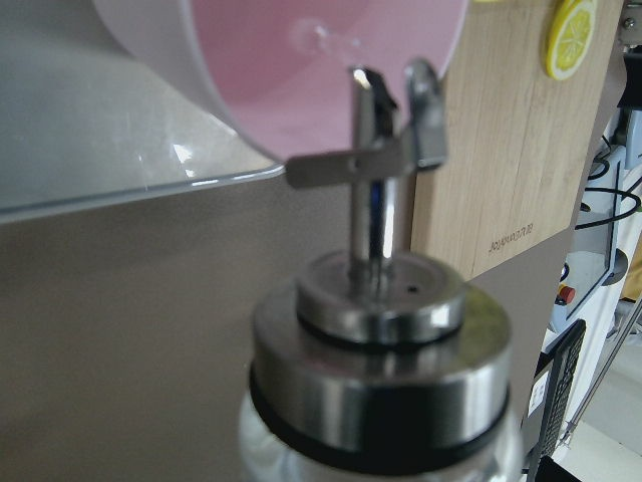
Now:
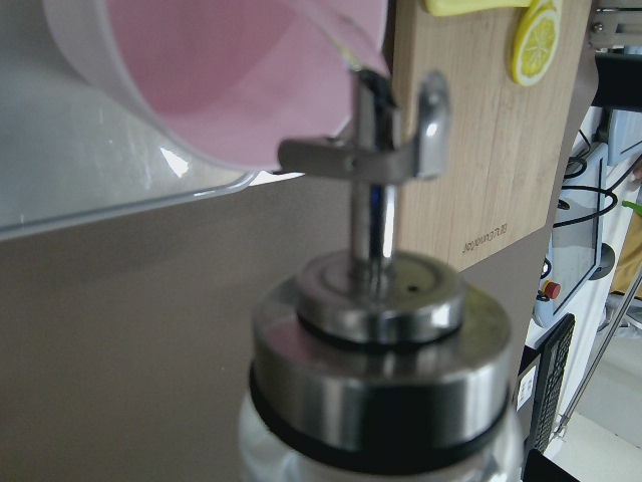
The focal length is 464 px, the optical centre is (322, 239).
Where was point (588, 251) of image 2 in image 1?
[602, 256]
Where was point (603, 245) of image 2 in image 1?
[617, 250]
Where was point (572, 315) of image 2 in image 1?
[583, 321]
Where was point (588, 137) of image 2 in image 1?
[607, 138]
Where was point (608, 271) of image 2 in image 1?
[620, 277]
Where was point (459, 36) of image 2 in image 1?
[497, 25]
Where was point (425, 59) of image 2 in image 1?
[463, 47]
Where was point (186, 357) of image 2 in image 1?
[209, 354]
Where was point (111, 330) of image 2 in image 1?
[135, 323]
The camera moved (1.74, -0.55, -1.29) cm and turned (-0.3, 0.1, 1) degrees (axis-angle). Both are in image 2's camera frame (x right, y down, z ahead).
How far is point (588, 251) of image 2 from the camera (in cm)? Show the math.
In image 1: (602, 256)
Lens distortion: small
Without the rotation = (602, 256) rotated by (0.3, -0.1, -1) degrees = (601, 249)
Disparity in x = 601 - 588 = 13 px
Pixels from centre = 601 - 322 = 279 px
Depth = (focal length * move right - pixels from centre * move ahead) / disparity = (464 * 1.74 - 279 * (-1.29)) / 13 = (807.36 - (-359.91)) / 13 = 1167.27 / 13 = 89.8 cm
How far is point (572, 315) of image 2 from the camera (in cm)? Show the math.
In image 1: (583, 321)
Lens distortion: small
Without the rotation = (583, 321) rotated by (0.3, -0.1, -1) degrees = (583, 314)
Disparity in x = 583 - 572 = 11 px
Pixels from centre = 583 - 322 = 261 px
Depth = (focal length * move right - pixels from centre * move ahead) / disparity = (464 * 1.74 - 261 * (-1.29)) / 11 = (807.36 - (-336.69)) / 11 = 1144.05 / 11 = 104.0 cm
